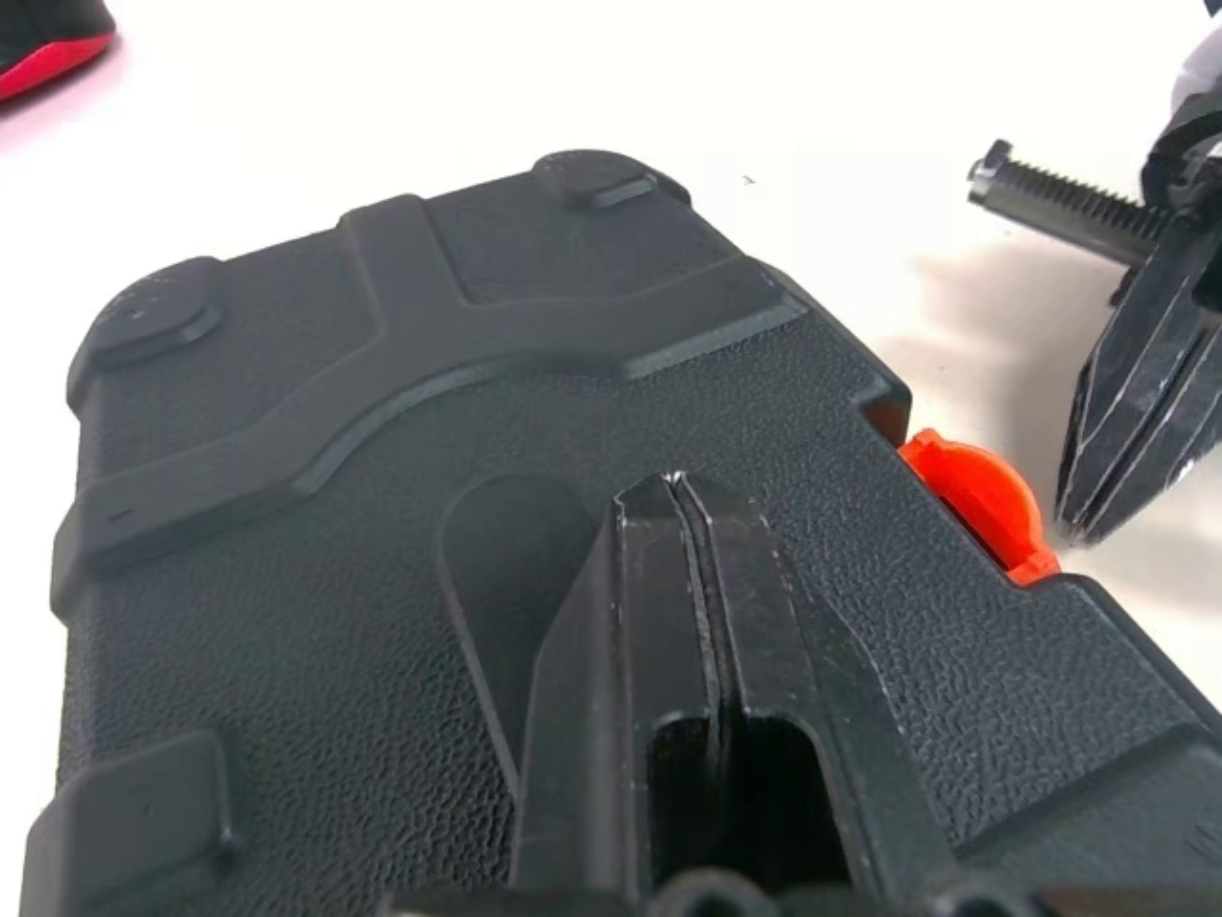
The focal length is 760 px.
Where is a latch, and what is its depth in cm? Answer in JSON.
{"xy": [974, 503], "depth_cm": 10.8}
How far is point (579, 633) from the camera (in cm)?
6.9
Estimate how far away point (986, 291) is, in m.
0.216
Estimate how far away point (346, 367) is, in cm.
12.8
